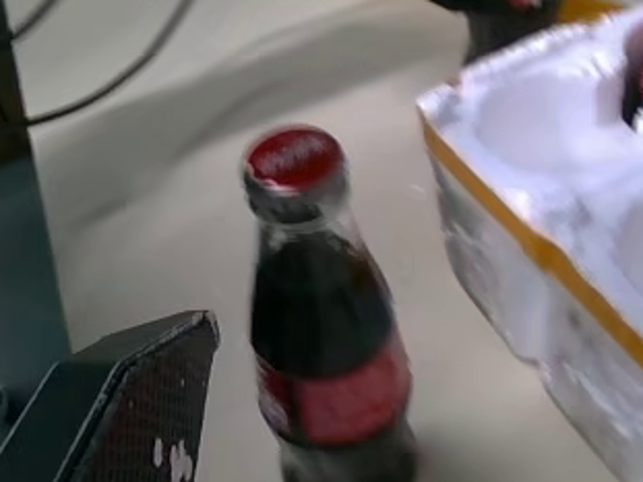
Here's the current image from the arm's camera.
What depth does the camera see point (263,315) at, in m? 0.250 meters or so.
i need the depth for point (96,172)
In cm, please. Its depth is about 49.1 centimeters.
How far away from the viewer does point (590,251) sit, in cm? Roughly 28.2 centimeters.
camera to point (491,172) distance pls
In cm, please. 31.0 centimeters.
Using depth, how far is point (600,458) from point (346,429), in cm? About 12.1 centimeters, straight-line.
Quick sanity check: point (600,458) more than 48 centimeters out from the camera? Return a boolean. false
